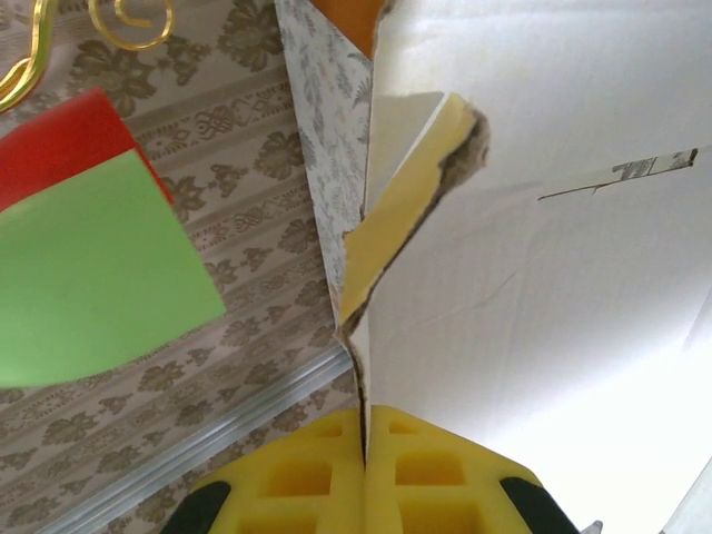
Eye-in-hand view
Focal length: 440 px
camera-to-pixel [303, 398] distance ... 866 millimeters.
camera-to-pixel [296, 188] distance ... 574 millimeters.
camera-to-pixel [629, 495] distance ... 212 millimeters.
